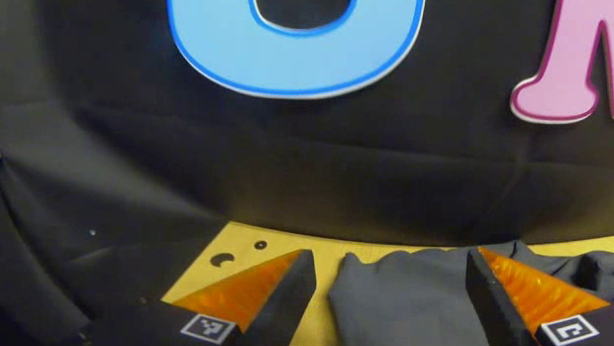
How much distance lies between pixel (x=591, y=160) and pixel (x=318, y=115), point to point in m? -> 0.371
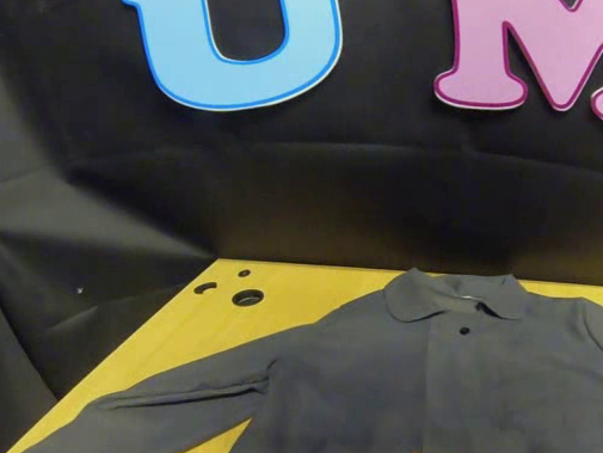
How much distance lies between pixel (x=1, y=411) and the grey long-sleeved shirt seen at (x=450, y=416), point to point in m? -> 0.844
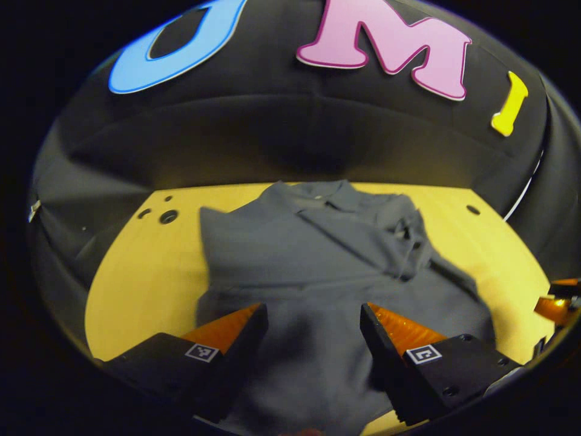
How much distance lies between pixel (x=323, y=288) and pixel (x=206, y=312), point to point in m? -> 0.160
